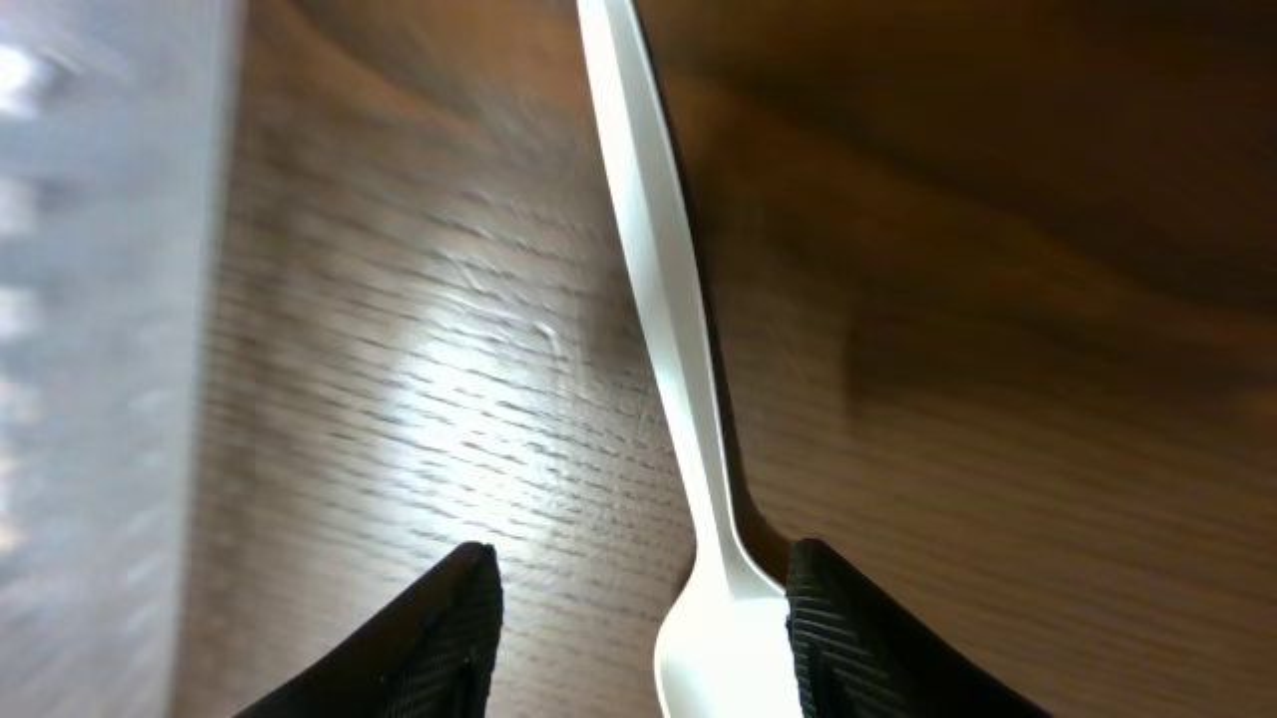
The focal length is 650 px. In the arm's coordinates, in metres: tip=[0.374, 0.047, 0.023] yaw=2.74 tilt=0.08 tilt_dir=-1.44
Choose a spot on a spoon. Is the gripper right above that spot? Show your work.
Spoon: at (655, 342)
Spot straight below the gripper: (640, 468)
Gap right in the image ≈ 0.002 m
Gap up in the image ≈ 0.027 m
Image right, in the arm's axes = (cos(yaw), sin(yaw)) = (cos(2.74), sin(2.74)) = (-0.920, 0.391)
Image up, in the arm's axes = (-sin(yaw), cos(yaw)) = (-0.391, -0.920)
Move = gap right × image right + gap up × image up = 0.002 × (-0.920, 0.391) + 0.027 × (-0.391, -0.920) = (-0.012, -0.024) m
New position = tip + move = (0.374, 0.047) + (-0.012, -0.024) = (0.362, 0.023) m
Length of the move = √((-0.012)² + (-0.024)²) = 0.027 m
Lined up (within 0.02 m)? 0.027 ≥ 0.02, so no
